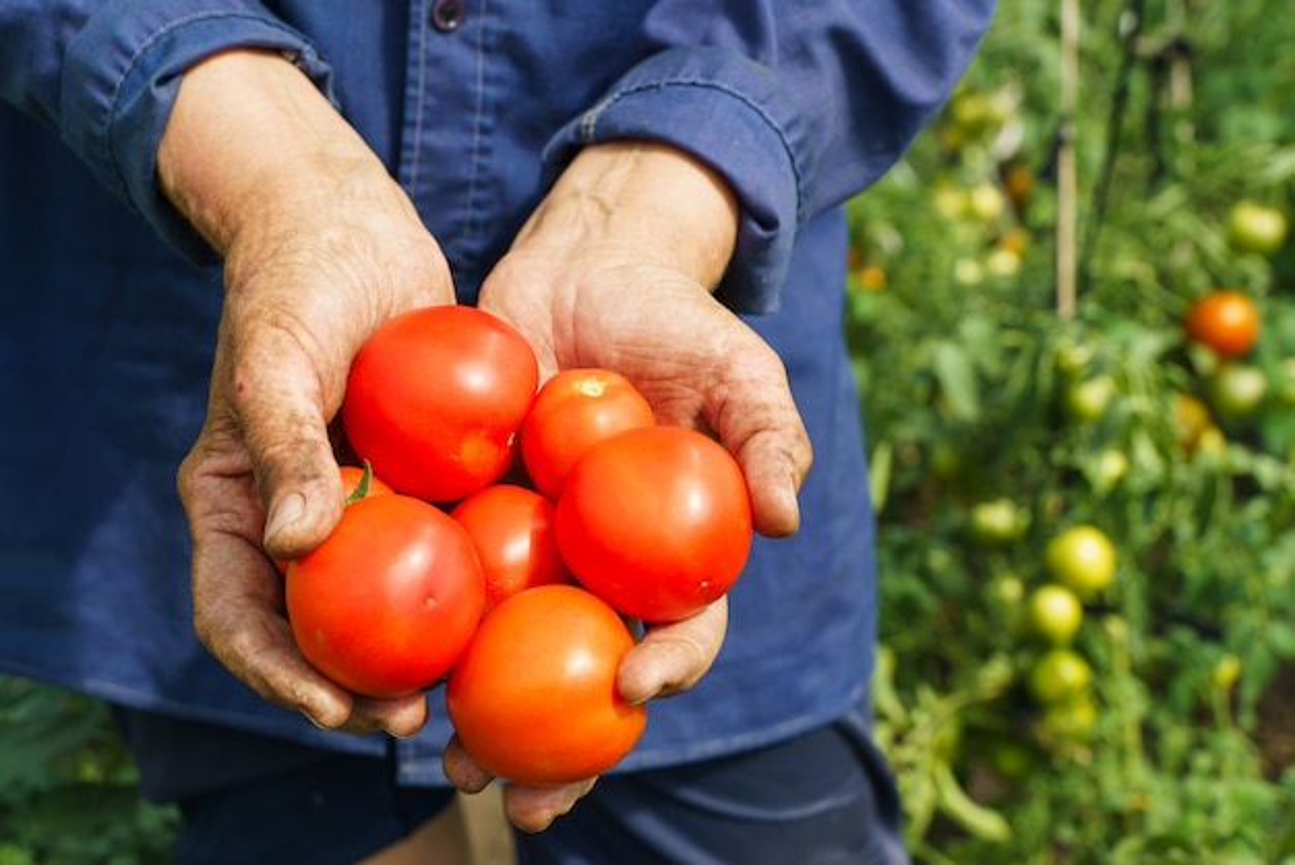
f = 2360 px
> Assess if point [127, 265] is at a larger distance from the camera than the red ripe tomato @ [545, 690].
Yes
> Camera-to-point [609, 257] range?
825 mm
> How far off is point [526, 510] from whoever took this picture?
793 mm
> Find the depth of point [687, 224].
838 mm
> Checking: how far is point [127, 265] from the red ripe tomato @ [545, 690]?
264 mm
